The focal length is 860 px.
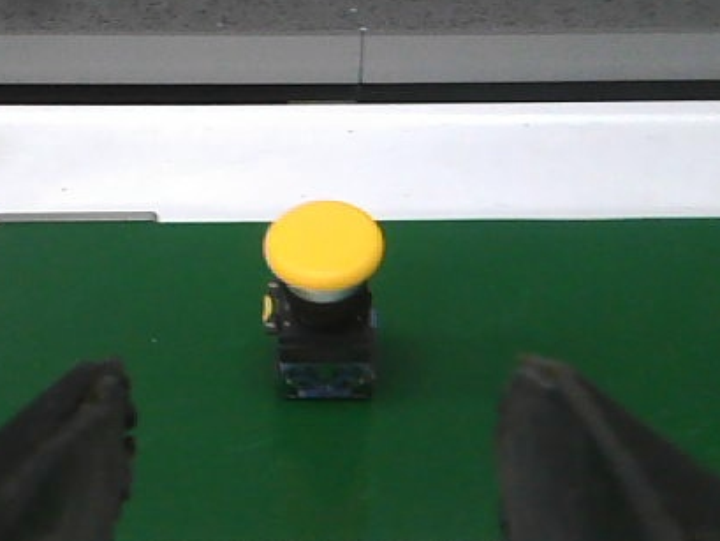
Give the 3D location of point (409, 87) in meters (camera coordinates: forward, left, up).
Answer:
(0.546, -0.031, 0.117)

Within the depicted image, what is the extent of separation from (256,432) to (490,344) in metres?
0.097

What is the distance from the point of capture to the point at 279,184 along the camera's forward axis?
19.53 inches

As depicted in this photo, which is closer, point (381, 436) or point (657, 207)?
point (381, 436)

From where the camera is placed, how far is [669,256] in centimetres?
37.3

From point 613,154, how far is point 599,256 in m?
0.161

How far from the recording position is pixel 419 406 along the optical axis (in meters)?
0.324

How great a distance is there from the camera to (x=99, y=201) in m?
0.484

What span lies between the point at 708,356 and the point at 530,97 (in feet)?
0.844

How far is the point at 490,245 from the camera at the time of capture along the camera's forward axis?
37.7 centimetres

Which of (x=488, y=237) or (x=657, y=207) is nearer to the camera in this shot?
(x=488, y=237)

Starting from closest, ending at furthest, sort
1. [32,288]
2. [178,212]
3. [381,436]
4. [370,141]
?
[381,436], [32,288], [178,212], [370,141]

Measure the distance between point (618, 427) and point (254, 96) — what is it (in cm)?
48.5

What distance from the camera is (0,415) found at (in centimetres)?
32.0

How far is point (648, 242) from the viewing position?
37.9cm

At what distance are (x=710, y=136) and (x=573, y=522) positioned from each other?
47.9cm

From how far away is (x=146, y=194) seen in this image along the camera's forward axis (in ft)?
1.600

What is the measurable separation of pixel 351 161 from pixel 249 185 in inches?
2.47

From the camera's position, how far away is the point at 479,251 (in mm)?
374

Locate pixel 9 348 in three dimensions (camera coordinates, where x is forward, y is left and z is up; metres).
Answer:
(0.339, 0.138, -0.031)

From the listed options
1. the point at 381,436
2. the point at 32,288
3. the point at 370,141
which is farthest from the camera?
the point at 370,141

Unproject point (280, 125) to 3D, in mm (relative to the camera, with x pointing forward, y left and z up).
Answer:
(530, 49, 90)

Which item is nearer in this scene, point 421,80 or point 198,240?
point 198,240
